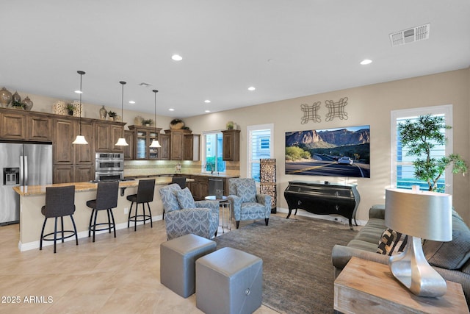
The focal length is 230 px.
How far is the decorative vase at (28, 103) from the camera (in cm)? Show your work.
Endpoints: (28, 96), (28, 110)
Real size ≈ 31.9 cm
Size in the image = 110 - 96 = 14 px
Depth = focal length × real size / size in the image = 230 × 31.9 / 14 = 524.1 cm
